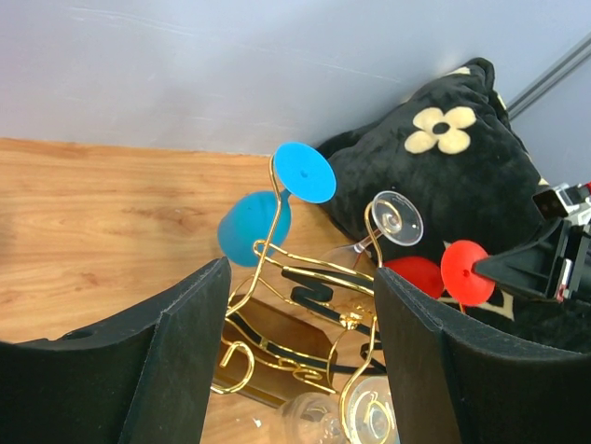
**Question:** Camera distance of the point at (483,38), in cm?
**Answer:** 64.7 centimeters

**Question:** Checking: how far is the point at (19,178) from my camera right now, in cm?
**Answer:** 53.2 centimeters

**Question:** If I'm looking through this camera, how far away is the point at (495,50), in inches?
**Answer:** 26.9 inches

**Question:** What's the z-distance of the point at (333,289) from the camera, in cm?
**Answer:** 37.4 centimeters

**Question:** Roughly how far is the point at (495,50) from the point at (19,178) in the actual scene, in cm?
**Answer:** 84.0 centimeters

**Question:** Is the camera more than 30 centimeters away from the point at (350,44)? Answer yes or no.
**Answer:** yes

